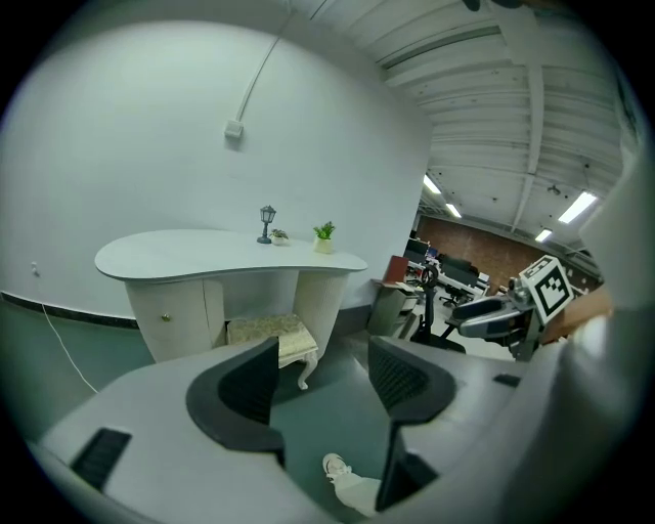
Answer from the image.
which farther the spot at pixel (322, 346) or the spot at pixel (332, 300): spot at pixel (322, 346)
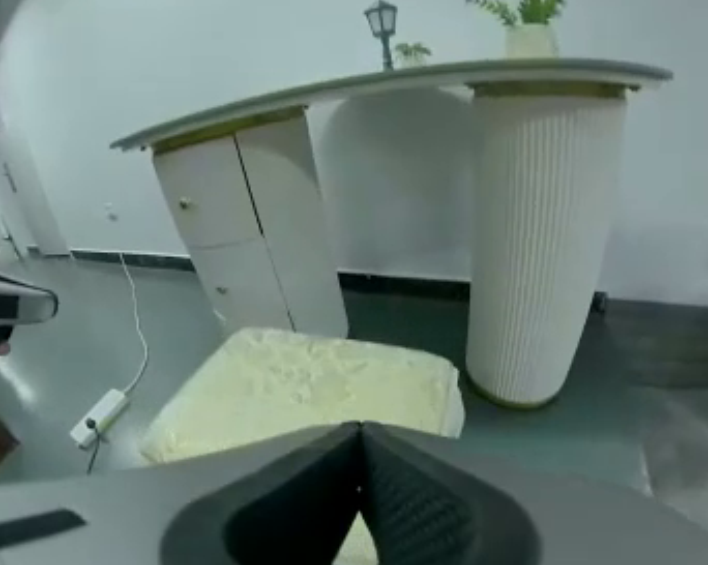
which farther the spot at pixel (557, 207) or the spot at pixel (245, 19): spot at pixel (245, 19)
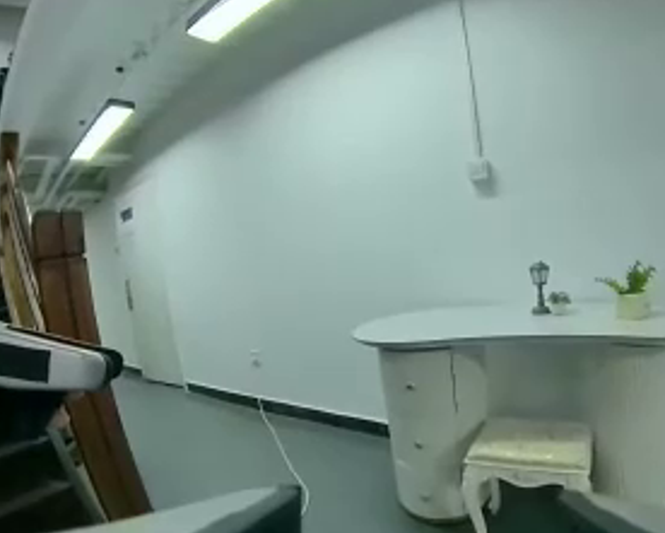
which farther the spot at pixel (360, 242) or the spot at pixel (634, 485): spot at pixel (360, 242)
